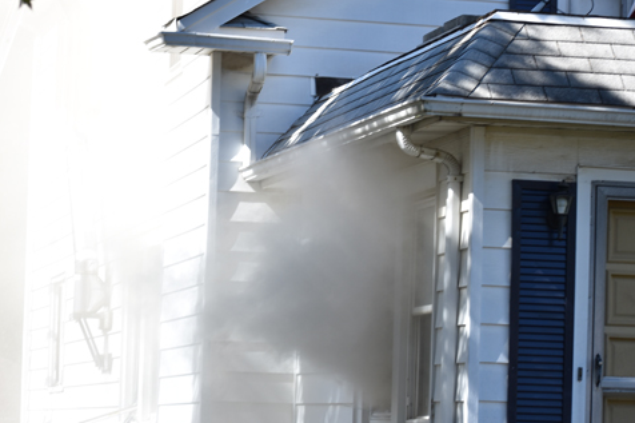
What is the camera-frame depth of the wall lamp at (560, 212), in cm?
1296.9
